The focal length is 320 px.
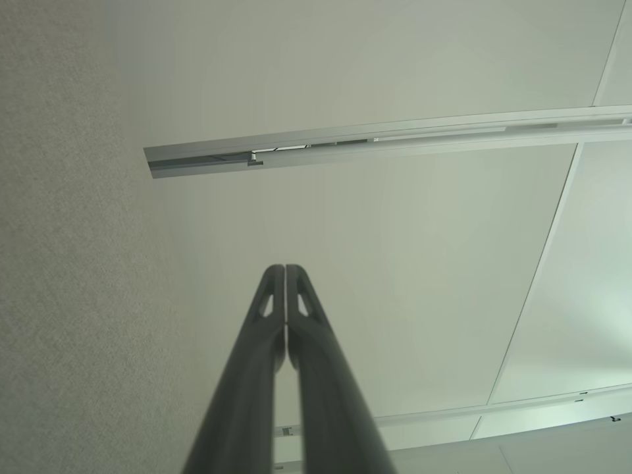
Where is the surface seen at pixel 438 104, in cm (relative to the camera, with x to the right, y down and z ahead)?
(25.6, -28.1, 71.5)

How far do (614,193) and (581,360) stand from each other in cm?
66.9

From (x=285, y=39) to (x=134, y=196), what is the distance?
1.507 ft

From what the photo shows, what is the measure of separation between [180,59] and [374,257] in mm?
624

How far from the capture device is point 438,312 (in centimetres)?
98.3

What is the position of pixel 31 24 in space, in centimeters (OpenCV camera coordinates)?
(-17.7, -13.4, 18.4)

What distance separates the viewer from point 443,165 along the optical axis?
78.5 cm

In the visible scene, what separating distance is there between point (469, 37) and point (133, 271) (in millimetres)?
742

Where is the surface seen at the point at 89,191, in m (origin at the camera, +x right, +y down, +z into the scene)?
(-0.169, -0.034, 0.226)

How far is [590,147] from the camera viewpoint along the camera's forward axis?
832 millimetres

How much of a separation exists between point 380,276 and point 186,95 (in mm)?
638

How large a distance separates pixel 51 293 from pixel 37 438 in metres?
0.08

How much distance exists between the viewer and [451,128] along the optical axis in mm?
751

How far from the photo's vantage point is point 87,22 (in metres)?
0.26

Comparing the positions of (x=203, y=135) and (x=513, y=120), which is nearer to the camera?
(x=203, y=135)

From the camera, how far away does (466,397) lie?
1.19 meters

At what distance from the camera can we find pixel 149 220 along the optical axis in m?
0.33

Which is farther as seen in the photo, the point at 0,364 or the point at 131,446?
the point at 131,446

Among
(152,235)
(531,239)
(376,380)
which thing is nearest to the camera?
(152,235)

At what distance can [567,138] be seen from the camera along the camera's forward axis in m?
0.81

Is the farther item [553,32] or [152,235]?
[553,32]

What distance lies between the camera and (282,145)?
700 mm

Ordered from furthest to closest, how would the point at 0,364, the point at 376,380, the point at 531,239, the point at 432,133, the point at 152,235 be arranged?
the point at 376,380, the point at 531,239, the point at 432,133, the point at 152,235, the point at 0,364
